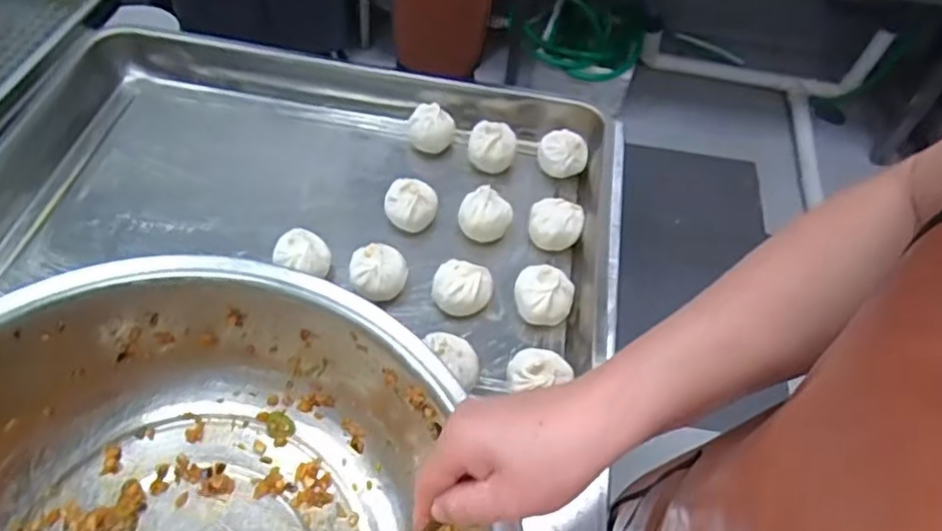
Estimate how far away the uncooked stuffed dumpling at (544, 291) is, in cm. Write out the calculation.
Endpoints: (544, 264), (544, 326)
Actual span ≈ 5.7 cm
Span in pixels = 326 - 264 = 62 px
Focal length ≈ 660 px
Distance from the camera = focal length · actual span / span in pixels = 660 · 5.7 / 62 = 60.7 cm
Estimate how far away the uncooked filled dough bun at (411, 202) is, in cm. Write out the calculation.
Endpoints: (410, 178), (410, 233)
Actual span ≈ 5.6 cm
Span in pixels = 233 - 178 = 55 px
Distance from the camera = focal length · actual span / span in pixels = 660 · 5.6 / 55 = 67.2 cm
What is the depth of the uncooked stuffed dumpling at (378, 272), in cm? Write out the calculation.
Endpoints: (348, 272), (408, 272)
Actual span ≈ 5.5 cm
Span in pixels = 408 - 348 = 60 px
Distance from the camera = focal length · actual span / span in pixels = 660 · 5.5 / 60 = 60.5 cm
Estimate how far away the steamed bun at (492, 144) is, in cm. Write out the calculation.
Endpoints: (492, 121), (492, 174)
Actual span ≈ 5.7 cm
Span in pixels = 174 - 121 = 53 px
Distance from the camera = focal length · actual span / span in pixels = 660 · 5.7 / 53 = 71.0 cm
